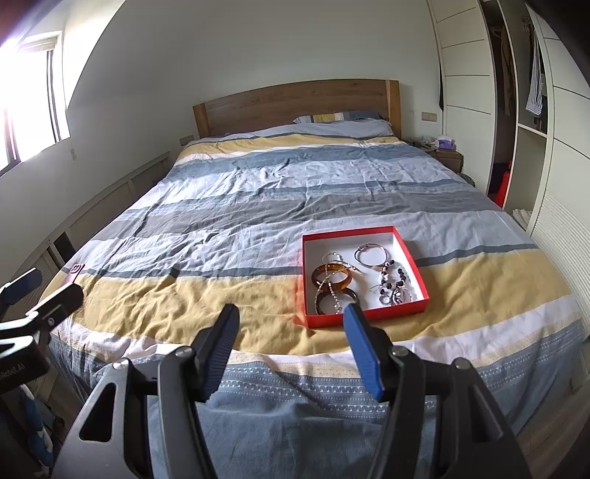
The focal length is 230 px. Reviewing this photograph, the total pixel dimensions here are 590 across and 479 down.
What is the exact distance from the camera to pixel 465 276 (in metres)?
0.351

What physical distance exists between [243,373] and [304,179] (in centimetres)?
76.7

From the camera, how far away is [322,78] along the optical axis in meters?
1.537

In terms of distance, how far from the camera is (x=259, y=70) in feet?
5.012

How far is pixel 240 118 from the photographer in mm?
1761

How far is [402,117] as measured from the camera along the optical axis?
1.648 meters

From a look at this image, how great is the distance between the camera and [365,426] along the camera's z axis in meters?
0.191

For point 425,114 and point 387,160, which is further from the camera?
point 425,114

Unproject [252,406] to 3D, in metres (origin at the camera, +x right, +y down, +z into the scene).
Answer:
(-0.044, 0.177, 0.205)

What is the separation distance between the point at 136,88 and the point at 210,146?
1.138 meters

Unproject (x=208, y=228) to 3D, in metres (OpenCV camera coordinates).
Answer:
(-0.252, -0.059, 0.647)

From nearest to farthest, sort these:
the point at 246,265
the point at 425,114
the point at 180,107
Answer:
the point at 246,265, the point at 425,114, the point at 180,107

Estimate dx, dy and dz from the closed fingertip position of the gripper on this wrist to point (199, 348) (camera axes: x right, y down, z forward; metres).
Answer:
(-0.037, 0.002, -0.053)

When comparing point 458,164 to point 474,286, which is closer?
point 474,286

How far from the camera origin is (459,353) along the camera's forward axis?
24.2 cm

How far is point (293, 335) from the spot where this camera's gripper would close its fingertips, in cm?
22.8

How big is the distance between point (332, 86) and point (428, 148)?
3.182 ft

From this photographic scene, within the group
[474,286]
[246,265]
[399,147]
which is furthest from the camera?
[399,147]

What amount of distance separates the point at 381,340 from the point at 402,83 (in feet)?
7.387

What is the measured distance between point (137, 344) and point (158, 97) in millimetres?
2418

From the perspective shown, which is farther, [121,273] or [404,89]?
[404,89]

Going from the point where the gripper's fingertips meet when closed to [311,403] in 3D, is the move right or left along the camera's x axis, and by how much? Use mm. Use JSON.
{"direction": "right", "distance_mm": 21}

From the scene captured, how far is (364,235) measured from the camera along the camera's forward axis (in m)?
0.482

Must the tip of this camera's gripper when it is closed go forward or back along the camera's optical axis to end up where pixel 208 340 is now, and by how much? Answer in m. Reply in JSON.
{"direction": "back", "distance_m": 0.048}

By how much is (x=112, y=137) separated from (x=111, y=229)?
45.51 inches

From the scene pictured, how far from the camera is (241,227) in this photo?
0.619 m

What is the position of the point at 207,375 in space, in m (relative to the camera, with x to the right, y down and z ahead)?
(-0.029, 0.045, 0.066)
